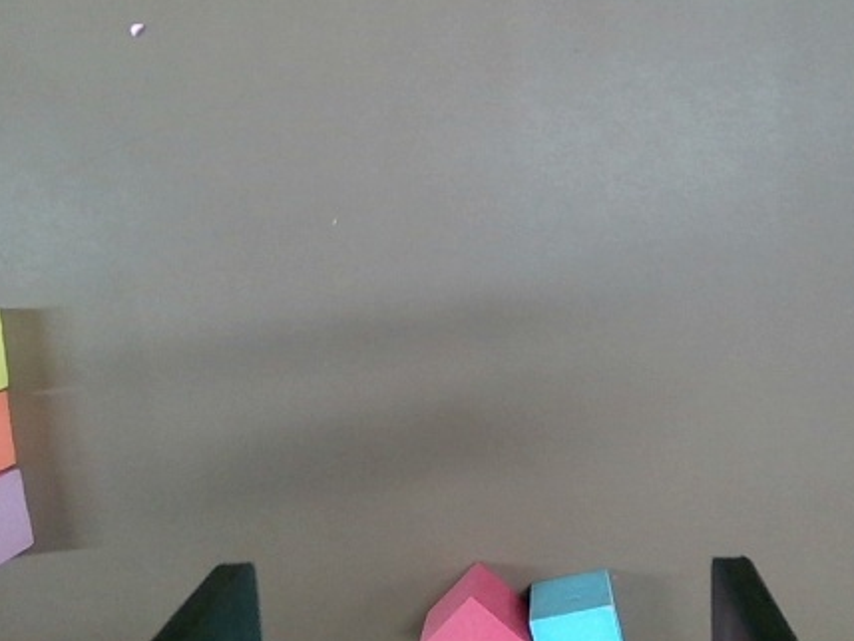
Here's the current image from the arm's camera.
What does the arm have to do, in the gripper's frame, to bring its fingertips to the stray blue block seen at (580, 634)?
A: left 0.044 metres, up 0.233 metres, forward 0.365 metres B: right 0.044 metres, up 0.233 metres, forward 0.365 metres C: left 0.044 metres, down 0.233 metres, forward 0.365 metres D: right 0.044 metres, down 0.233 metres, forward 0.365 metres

D

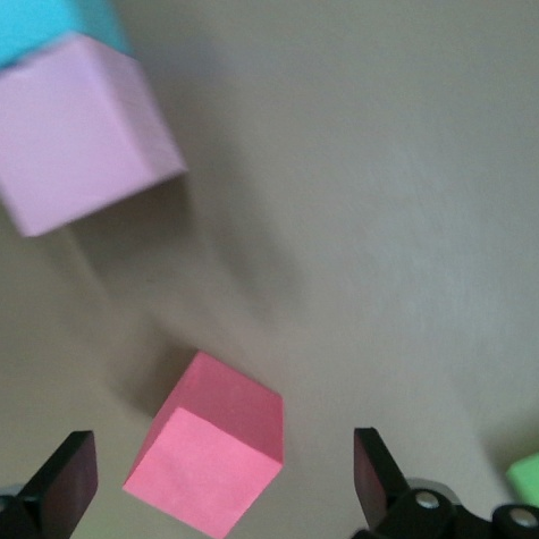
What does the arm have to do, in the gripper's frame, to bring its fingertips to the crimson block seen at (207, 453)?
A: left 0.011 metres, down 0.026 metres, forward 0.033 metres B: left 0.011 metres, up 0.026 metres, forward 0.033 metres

A

